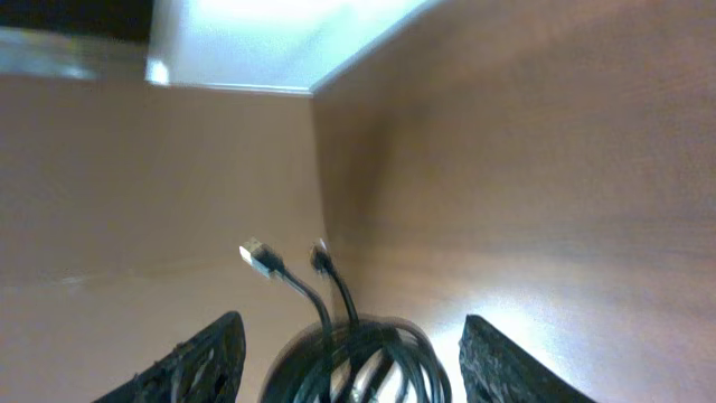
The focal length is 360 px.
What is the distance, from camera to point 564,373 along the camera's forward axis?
0.475 meters

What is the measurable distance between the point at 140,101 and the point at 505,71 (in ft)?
2.406

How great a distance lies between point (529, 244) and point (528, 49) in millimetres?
262

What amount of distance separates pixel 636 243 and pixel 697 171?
0.299 ft

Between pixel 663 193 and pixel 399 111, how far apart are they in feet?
1.446

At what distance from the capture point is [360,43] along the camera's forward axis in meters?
0.746

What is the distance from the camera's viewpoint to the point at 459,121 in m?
0.587

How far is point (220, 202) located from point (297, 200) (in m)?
0.195

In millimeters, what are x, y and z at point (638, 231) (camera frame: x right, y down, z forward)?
(309, 33, 392)

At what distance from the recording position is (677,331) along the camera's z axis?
37.1cm

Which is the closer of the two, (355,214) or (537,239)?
(537,239)

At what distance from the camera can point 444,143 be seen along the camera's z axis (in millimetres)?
616

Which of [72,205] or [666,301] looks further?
[72,205]

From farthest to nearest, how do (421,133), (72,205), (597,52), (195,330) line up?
(195,330)
(72,205)
(421,133)
(597,52)

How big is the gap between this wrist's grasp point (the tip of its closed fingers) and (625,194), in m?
0.430

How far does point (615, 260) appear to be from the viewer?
1.356 feet

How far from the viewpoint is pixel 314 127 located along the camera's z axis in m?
1.010

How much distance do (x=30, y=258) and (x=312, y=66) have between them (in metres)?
0.681

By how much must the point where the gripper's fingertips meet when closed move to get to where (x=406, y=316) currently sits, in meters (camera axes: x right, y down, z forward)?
(0.106, 0.201, 0.648)

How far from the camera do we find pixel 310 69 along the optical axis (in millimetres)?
870

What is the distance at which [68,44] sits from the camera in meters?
0.726

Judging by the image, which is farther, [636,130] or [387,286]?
[387,286]

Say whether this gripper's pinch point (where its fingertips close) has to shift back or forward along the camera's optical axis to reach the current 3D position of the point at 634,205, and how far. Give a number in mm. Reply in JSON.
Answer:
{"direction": "forward", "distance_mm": 298}

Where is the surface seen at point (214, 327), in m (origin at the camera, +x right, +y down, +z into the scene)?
(-0.032, 0.029, 0.082)

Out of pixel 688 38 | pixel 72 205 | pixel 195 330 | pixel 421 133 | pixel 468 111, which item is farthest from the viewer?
pixel 195 330

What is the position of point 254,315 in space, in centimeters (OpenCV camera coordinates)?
(-24.5, 27.9, 88.4)

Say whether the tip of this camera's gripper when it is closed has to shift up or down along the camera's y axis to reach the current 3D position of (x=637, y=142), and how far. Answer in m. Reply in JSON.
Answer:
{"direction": "up", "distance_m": 0.097}
